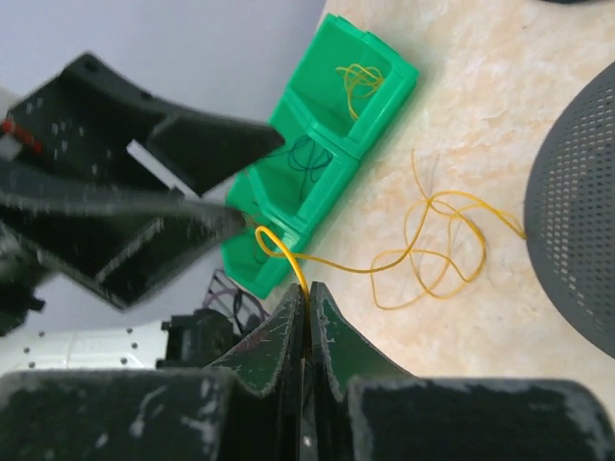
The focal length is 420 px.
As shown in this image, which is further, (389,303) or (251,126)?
(389,303)

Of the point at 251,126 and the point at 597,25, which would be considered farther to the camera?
the point at 597,25

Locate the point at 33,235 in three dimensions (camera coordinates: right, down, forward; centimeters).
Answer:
(-11.9, 0.2, 18.2)

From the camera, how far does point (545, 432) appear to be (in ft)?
0.098

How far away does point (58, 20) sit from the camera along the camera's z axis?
63.0 centimetres

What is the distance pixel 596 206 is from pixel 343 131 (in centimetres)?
34.6

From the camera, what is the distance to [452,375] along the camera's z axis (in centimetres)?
35.0

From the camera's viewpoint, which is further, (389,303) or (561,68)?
(389,303)

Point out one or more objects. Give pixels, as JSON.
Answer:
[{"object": "yellow wire", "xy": [412, 252]}]

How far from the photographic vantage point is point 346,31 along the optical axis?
0.510m

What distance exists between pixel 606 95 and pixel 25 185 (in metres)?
0.309

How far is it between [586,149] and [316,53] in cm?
41.4

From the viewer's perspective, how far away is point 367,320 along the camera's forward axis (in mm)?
452

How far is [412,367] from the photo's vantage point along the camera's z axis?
15.20 inches

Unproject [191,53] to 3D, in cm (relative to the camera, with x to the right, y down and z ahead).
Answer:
(-20.1, -30.9, 72.9)

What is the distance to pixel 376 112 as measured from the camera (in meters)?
0.479

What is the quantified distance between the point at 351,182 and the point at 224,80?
0.369 metres

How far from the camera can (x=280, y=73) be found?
2.665 ft
